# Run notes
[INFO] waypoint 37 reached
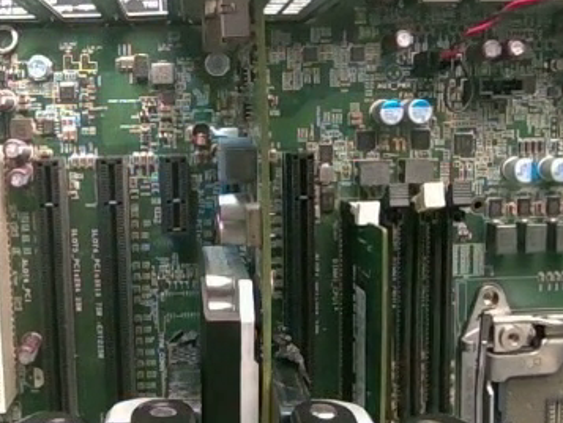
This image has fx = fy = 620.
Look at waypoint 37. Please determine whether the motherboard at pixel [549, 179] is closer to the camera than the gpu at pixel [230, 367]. no
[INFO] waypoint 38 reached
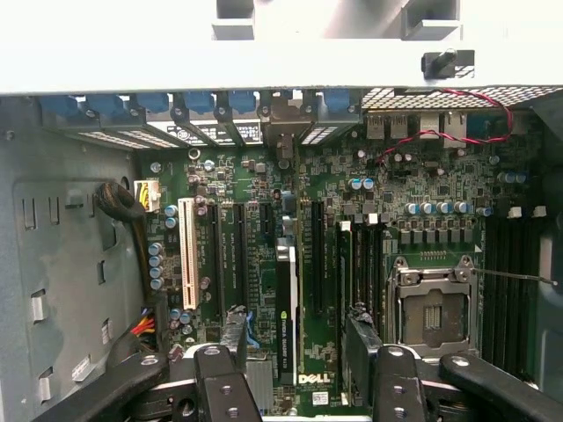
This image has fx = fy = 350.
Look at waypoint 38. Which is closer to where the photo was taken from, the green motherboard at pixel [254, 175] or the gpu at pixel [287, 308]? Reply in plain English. Of the gpu at pixel [287, 308] and the green motherboard at pixel [254, 175], the one nearer the lens is the gpu.
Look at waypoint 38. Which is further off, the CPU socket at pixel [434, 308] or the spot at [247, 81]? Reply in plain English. Between the spot at [247, 81] and the CPU socket at pixel [434, 308], the one that lies farther from the camera is the CPU socket at pixel [434, 308].
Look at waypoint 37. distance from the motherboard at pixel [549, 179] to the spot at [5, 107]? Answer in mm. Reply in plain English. The motherboard at pixel [549, 179] and the spot at [5, 107] are 183 mm apart.
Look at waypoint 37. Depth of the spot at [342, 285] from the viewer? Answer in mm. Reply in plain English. The picture puts the spot at [342, 285] at a depth of 217 mm.
